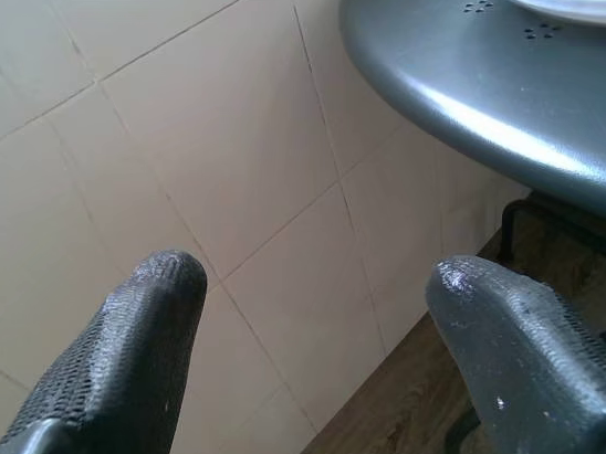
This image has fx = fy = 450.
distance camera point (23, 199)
0.322 m.
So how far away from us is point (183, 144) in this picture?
0.396 m.
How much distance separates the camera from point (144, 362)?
0.066 m.
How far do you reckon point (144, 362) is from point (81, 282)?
0.354 m.
